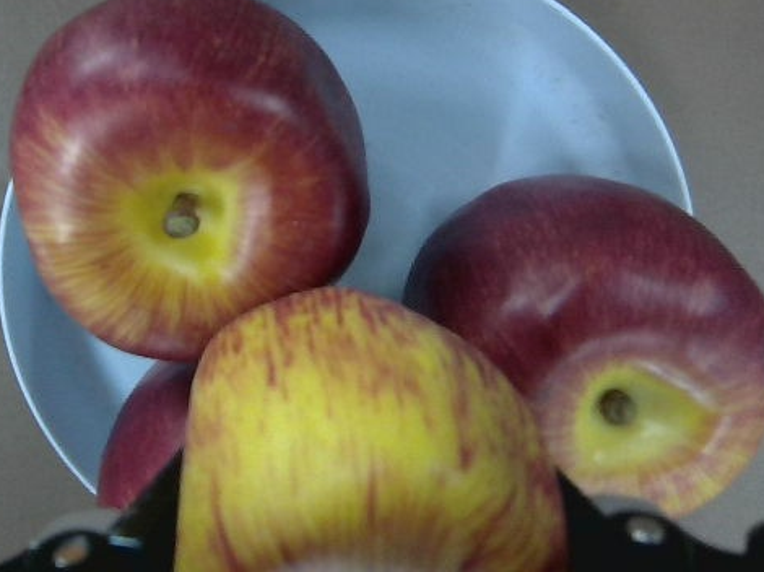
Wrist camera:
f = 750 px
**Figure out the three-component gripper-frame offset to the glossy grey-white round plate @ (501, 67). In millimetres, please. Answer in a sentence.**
Getting the fingertips onto the glossy grey-white round plate requires moving 41 millimeters right, 84 millimeters up and 42 millimeters forward.

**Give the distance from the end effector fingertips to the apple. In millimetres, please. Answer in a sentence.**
Distance from the claw tips to the apple is estimated at 63 millimeters.

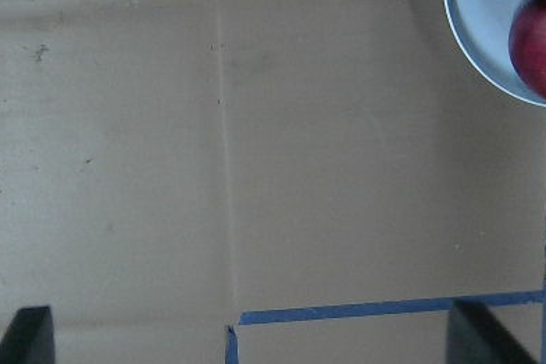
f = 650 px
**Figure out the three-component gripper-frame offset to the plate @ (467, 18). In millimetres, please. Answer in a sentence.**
Getting the fingertips onto the plate @ (467, 18) requires moving 162 millimeters right, 75 millimeters up and 274 millimeters forward.

